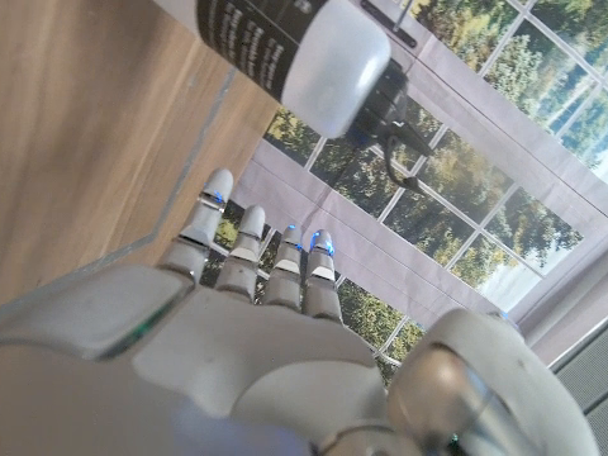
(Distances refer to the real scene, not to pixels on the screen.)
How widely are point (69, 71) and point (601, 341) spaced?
1.71 metres

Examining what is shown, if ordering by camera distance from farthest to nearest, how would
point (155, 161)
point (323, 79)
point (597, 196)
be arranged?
1. point (597, 196)
2. point (155, 161)
3. point (323, 79)

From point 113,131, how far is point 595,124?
0.77 meters

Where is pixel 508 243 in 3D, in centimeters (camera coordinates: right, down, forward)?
(47.2, 3.3, 59.4)

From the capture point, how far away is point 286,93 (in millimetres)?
145

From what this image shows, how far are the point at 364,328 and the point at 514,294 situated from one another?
379mm

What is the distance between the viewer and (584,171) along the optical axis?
51.9cm

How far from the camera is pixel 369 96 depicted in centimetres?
13.9

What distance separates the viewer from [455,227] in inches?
23.94

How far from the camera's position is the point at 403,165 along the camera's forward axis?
1.941ft

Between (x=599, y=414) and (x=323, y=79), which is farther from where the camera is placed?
(x=599, y=414)

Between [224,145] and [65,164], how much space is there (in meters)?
0.26

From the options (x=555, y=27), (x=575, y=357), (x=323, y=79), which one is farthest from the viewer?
(x=575, y=357)

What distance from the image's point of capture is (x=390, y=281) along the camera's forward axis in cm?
67.4

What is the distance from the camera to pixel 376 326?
0.71m

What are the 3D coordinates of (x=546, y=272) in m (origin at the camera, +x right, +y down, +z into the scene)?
(0.569, 0.097, 0.591)

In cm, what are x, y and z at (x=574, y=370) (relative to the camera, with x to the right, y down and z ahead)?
(119.0, 57.9, 107.9)

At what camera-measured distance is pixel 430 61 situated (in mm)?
528

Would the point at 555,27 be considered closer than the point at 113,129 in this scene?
No

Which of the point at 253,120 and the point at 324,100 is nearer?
the point at 324,100

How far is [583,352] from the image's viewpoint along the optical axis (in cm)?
107.4

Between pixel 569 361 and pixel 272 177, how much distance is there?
4.917 feet

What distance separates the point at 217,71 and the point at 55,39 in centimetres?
16.9
